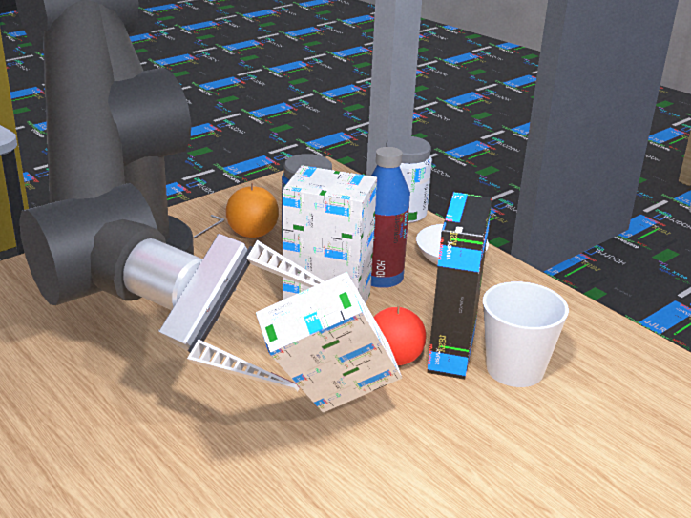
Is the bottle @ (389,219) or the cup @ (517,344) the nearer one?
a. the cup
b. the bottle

a

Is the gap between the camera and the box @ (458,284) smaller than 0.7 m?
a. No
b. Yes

a

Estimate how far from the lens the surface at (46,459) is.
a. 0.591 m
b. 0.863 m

b

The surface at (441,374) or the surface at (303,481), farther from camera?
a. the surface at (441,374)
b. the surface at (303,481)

a

